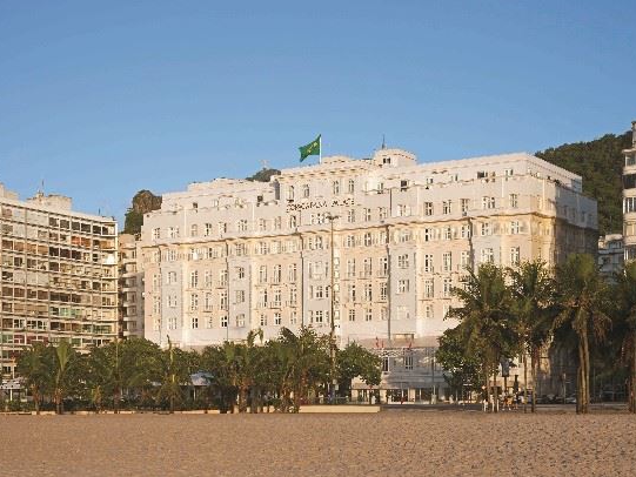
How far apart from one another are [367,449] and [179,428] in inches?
824

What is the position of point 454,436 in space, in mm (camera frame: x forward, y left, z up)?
(50321, -5264, -7646)

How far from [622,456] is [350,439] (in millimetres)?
13842

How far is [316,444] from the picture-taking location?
155ft

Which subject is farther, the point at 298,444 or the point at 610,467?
the point at 298,444

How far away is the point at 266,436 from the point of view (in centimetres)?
5355

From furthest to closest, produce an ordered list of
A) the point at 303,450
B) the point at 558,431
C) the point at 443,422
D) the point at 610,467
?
the point at 443,422
the point at 558,431
the point at 303,450
the point at 610,467

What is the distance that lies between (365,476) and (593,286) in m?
46.5

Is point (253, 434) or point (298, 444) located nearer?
point (298, 444)

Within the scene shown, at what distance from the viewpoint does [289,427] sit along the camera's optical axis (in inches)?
2445

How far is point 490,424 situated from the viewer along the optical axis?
6021 centimetres

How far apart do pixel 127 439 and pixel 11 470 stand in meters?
15.0

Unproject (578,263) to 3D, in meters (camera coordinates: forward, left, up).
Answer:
(78.29, -15.68, -1.52)

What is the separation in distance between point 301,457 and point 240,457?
2.04 m

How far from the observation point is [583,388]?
79103 mm

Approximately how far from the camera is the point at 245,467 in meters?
37.6

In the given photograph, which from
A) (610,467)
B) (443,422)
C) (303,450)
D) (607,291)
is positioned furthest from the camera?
(607,291)

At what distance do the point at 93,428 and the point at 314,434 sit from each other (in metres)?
14.7

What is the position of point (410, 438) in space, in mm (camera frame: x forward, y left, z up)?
(49456, -3523, -7603)

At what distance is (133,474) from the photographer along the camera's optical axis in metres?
35.8

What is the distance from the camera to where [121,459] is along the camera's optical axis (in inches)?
1631

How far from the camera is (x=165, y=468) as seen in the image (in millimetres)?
37845

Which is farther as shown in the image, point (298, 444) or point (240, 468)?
point (298, 444)
